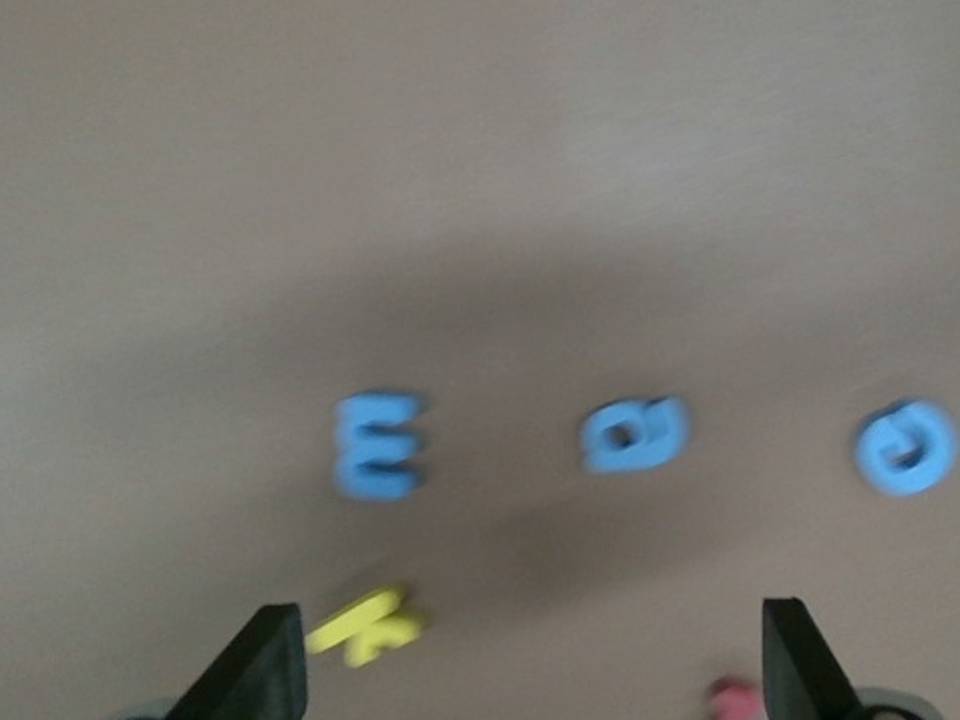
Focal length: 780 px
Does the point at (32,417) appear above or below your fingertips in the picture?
Above.
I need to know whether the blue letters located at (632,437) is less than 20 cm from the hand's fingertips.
Yes.
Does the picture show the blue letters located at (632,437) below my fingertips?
No.
